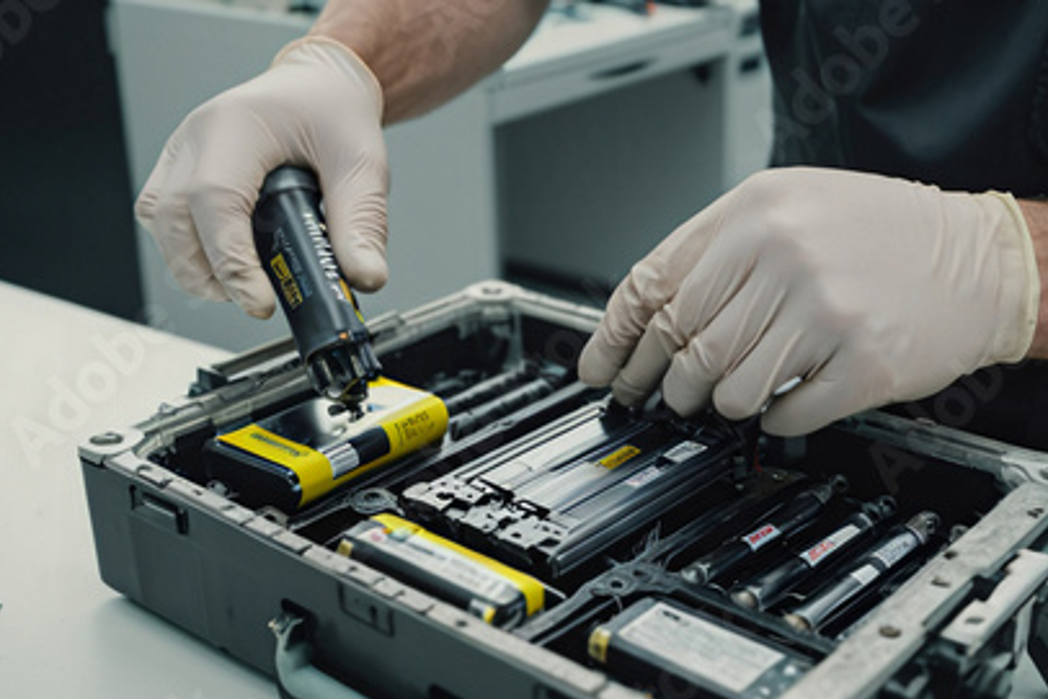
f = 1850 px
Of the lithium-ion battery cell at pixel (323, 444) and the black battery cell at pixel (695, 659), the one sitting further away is the lithium-ion battery cell.
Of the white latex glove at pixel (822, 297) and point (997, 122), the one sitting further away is point (997, 122).
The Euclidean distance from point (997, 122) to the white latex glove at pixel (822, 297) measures 0.158 m.
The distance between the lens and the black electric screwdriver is 0.704 m.
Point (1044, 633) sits 0.622 m from the camera.
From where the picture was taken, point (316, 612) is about 0.614 m away.
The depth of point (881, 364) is 0.657 m.
